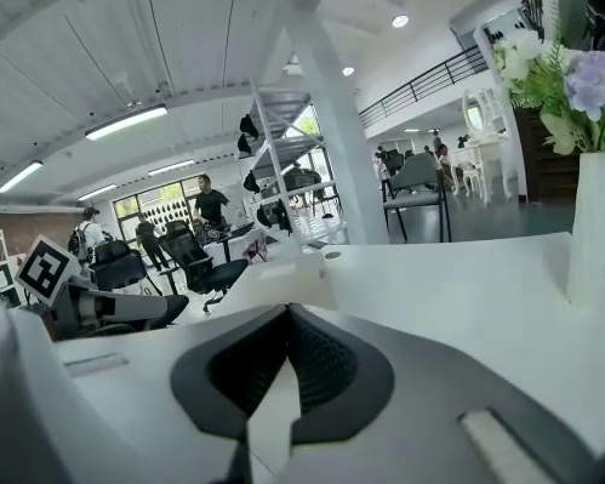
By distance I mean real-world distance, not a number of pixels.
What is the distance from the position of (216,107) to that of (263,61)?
1.361 metres

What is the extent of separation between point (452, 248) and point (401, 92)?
7345mm

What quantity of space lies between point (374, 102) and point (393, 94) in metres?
0.921

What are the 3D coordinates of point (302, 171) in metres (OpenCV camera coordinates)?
(0.005, -0.726, 1.809)

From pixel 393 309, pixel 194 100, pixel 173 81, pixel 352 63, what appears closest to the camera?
pixel 393 309

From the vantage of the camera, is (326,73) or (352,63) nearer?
(326,73)

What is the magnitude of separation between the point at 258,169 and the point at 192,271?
1.398 meters

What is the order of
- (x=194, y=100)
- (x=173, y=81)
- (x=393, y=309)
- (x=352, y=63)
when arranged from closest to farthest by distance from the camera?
(x=393, y=309) → (x=173, y=81) → (x=194, y=100) → (x=352, y=63)

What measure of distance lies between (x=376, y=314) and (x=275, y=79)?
282.2 cm

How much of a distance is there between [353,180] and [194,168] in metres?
5.000

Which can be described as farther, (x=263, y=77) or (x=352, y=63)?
(x=352, y=63)

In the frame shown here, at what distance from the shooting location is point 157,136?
8.502 ft

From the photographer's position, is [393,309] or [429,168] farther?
[429,168]

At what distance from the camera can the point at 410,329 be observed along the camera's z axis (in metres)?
0.260

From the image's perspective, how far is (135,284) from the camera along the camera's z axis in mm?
1208

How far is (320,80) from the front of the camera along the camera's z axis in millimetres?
1045

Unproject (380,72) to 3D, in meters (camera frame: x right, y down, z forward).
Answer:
(3.028, -6.160, 4.886)

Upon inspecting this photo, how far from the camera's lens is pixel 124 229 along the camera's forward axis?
12.912ft

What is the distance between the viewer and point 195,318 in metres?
1.794

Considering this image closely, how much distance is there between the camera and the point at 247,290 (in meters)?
0.429

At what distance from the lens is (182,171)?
433.9cm

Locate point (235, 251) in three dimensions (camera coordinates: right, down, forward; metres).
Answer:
(-0.774, 0.123, 2.069)

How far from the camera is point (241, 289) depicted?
441 mm
